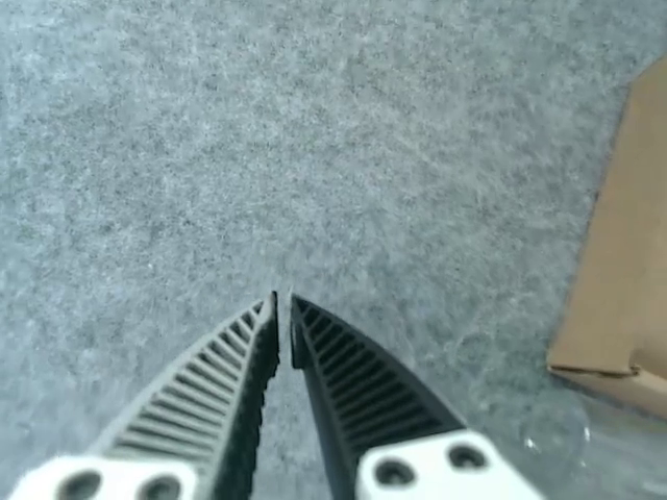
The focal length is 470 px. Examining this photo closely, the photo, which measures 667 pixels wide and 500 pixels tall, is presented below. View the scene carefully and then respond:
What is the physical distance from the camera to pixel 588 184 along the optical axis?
211 mm

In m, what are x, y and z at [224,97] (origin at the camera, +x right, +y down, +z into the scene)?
(-0.050, -0.072, 0.216)

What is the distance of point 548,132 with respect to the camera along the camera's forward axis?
214 millimetres

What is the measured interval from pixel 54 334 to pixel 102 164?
0.249 ft

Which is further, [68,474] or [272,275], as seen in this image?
[272,275]

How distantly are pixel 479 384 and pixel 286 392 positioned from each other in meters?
0.08

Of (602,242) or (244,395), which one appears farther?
(602,242)

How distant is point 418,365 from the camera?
19.3cm

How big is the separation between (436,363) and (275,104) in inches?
5.29

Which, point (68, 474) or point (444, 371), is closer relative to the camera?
point (68, 474)

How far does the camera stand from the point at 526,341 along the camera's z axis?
0.20 m

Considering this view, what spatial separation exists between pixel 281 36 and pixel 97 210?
116 millimetres

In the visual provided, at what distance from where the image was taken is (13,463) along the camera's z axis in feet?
0.60

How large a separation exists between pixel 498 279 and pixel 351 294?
0.207 feet

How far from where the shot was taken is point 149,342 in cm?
19.2

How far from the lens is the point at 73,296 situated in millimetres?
194

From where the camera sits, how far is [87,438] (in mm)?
184

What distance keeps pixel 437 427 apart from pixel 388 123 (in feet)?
0.51

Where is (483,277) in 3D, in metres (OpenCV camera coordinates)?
(0.064, 0.010, 0.200)

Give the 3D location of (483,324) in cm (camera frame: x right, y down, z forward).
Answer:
(6.3, 2.9, 19.7)

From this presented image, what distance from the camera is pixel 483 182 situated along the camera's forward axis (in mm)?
207
